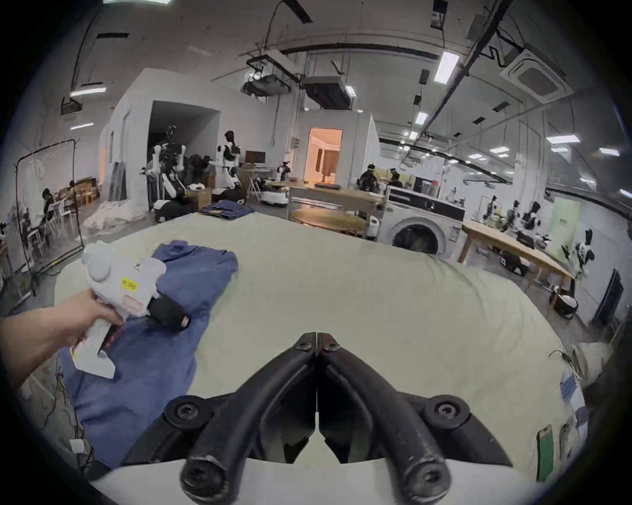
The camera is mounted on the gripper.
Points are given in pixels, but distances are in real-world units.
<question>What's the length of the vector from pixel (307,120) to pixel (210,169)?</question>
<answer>Roughly 3.738 m.</answer>
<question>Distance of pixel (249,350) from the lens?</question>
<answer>Roughly 0.290 m.</answer>
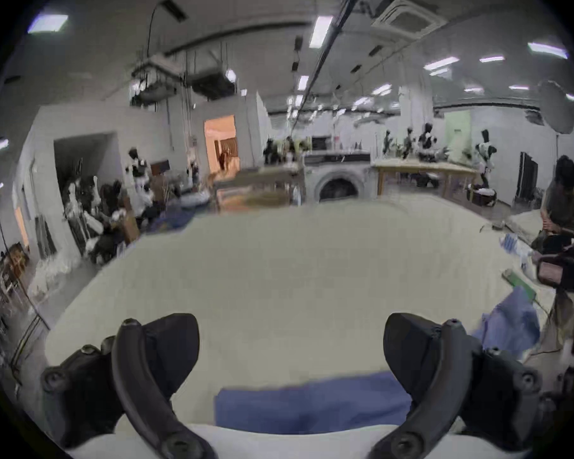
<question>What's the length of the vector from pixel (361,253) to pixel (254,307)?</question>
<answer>Roughly 0.360 m.</answer>
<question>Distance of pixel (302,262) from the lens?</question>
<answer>Roughly 0.535 m.</answer>
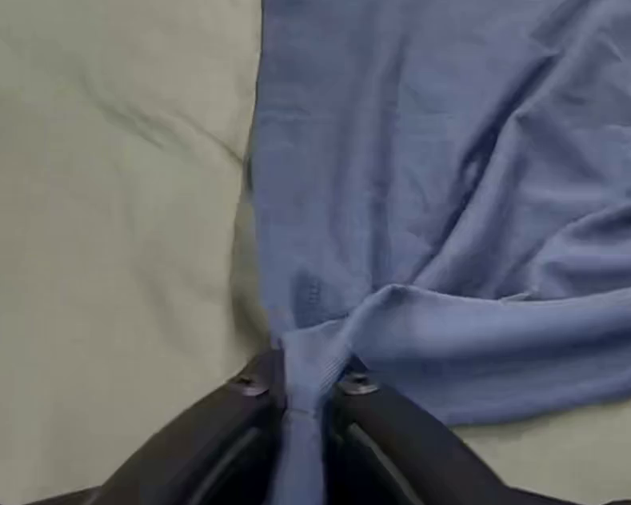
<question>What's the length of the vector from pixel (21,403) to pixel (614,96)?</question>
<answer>Roughly 0.353 m.</answer>
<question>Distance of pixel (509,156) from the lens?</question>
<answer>Roughly 0.201 m.</answer>
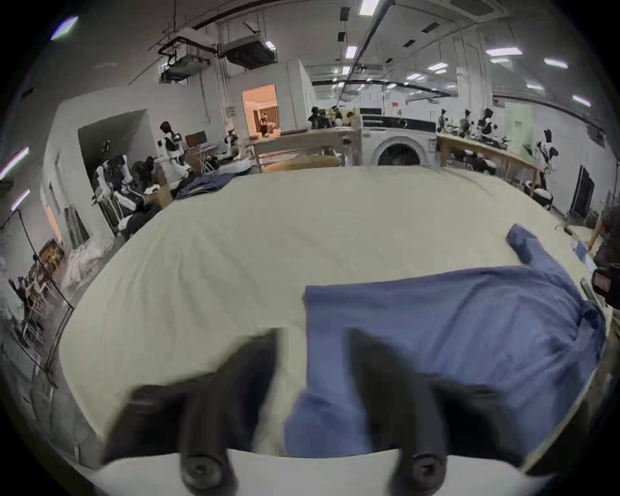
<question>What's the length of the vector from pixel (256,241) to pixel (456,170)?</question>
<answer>Roughly 1.072 m.</answer>
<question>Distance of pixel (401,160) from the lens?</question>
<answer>Roughly 1.174 m.</answer>
